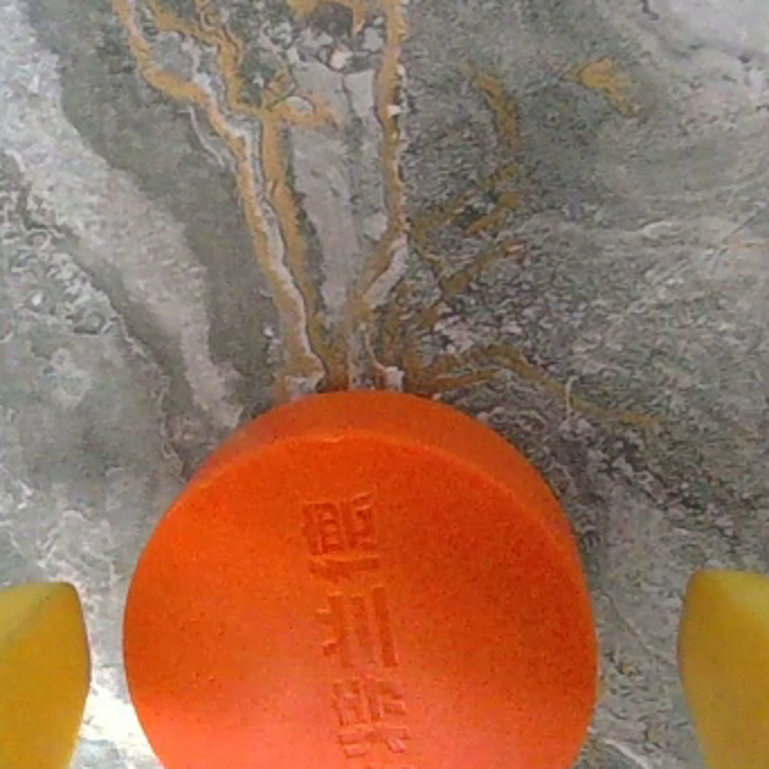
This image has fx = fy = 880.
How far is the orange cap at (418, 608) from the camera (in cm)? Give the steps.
Actual span ≈ 4.5 cm
Edges: (129, 608), (590, 608)
Apparent span = 590 - 129 = 461 px
Depth = focal length × actual span / apparent span = 880 × 4.5 / 461 = 8.6 cm
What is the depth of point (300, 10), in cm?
10.2
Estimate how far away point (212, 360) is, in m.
0.108
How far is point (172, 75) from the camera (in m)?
0.104
